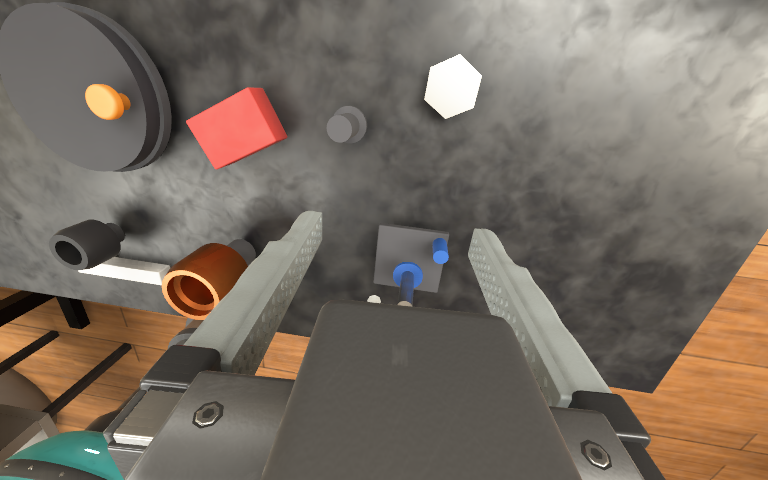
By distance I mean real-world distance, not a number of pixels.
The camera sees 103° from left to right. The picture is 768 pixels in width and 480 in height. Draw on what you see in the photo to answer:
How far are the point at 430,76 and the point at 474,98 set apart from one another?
0.050 metres

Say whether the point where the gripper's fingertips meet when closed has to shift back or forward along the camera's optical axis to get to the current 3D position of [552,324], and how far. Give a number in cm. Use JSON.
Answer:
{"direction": "back", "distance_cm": 7.0}

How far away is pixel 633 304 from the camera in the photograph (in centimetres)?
41.9

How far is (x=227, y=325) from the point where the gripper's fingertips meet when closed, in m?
0.101

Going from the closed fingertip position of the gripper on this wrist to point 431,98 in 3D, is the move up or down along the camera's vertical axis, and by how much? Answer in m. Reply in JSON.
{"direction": "up", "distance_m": 0.144}

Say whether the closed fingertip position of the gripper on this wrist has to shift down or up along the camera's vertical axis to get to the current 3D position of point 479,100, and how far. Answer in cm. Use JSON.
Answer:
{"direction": "up", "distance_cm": 14.9}

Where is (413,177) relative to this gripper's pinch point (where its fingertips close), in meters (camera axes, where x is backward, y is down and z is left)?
(-0.213, -0.074, -0.030)

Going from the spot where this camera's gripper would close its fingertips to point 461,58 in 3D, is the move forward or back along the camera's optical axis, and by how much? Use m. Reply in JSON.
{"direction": "forward", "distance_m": 0.135}

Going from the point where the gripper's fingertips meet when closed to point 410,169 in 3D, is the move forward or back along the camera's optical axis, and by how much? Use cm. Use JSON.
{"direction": "forward", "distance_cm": 20.9}

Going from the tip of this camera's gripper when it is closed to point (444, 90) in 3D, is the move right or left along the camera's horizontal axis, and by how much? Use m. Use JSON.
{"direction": "right", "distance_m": 0.055}

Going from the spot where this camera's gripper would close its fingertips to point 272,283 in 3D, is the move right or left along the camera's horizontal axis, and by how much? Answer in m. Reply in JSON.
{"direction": "left", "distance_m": 0.045}

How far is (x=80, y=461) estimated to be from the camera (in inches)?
14.20

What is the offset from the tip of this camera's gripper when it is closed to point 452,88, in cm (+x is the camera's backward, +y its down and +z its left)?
(-14.7, -15.2, -6.3)

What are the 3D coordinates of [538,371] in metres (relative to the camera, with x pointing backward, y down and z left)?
(-0.087, 0.037, -0.044)

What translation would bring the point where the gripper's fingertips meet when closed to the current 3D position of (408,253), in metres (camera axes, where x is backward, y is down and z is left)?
(-0.236, 0.021, -0.025)

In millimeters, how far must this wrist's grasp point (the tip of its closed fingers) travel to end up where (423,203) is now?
234

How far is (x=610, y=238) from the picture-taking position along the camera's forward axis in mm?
384

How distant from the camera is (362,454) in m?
0.030

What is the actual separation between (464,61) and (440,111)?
5.0 cm

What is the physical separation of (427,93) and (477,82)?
0.050m
